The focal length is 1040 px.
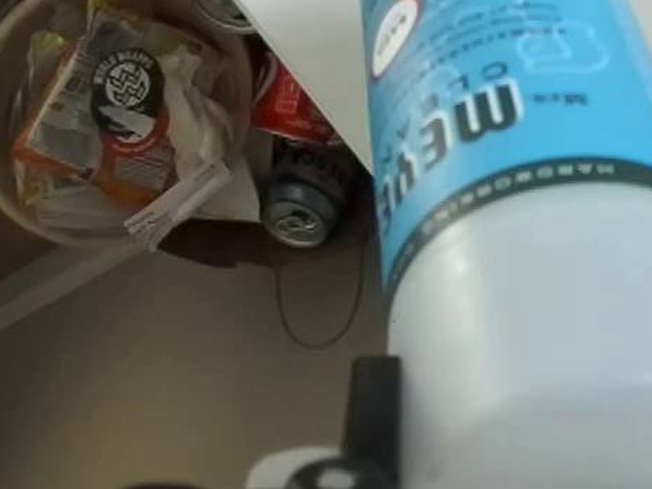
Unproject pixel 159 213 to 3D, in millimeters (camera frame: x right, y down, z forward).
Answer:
(-120, -22, 775)

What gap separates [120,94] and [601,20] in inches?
21.75

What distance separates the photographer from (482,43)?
185mm

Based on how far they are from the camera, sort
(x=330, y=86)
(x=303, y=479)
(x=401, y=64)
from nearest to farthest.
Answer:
(x=303, y=479), (x=401, y=64), (x=330, y=86)

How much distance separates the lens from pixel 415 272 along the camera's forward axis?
16.3cm

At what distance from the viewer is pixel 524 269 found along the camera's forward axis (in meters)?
0.15

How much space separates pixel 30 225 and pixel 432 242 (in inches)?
24.56

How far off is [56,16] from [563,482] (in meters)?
0.61

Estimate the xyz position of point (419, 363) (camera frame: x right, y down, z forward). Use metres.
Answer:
(0.014, 0.017, 0.150)

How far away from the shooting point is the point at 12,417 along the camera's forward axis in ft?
3.86

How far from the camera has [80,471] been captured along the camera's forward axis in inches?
40.17

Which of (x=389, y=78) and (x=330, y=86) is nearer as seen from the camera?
(x=389, y=78)

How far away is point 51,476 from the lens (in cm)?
104.3

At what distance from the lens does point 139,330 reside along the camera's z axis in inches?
44.42

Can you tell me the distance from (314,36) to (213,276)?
2.567 feet

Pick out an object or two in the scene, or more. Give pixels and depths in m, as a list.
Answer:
- blue bottle [551, 192]: 0.156 m

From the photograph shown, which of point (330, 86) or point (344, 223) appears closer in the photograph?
point (330, 86)

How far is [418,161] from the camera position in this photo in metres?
0.18
